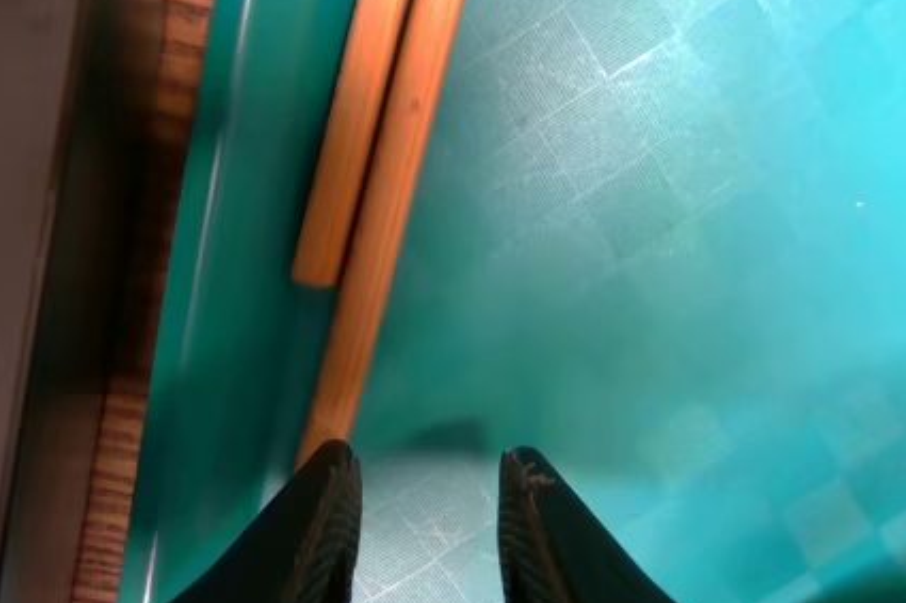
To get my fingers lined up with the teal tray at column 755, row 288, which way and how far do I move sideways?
That's 0.052 meters right.
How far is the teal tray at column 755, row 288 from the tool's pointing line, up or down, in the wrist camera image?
Just 0.017 meters up.
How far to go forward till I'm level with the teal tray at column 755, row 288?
I'd say 0.023 meters.
